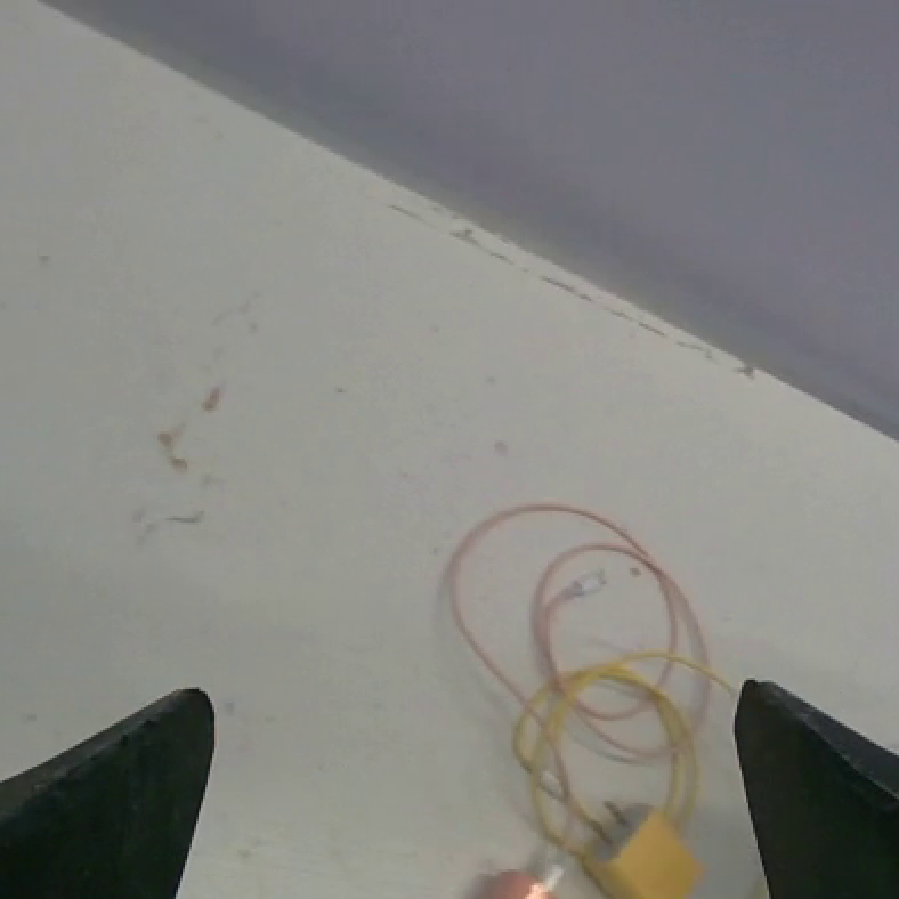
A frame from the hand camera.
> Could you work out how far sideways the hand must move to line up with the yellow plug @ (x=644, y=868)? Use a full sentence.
Compared with the fingertips, the yellow plug @ (x=644, y=868) sits off to the side by 6.6 centimeters right.
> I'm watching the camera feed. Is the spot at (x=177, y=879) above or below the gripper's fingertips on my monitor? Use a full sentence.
In the picture, the spot at (x=177, y=879) is below the gripper's fingertips.
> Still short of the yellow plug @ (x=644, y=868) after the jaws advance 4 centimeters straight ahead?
yes
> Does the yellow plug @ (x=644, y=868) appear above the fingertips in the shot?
No.
